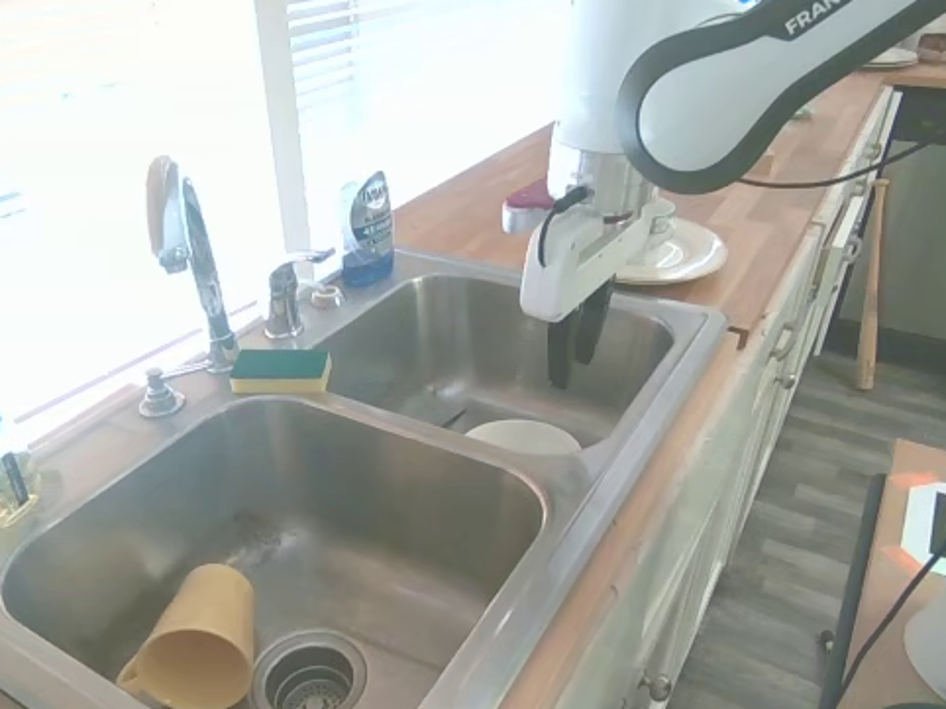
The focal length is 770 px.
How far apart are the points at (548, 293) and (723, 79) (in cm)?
20.1
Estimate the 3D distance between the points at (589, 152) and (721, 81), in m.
0.151
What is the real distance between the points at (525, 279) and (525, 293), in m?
0.011
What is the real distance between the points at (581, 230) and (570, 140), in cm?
7.1
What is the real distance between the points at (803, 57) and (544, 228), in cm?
20.0
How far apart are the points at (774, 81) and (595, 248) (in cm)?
21.5
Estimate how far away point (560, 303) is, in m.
0.615
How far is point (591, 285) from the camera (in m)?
0.663
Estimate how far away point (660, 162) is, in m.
0.496
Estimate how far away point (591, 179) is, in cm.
60.7
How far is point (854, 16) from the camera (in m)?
0.425
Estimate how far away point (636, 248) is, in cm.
73.3
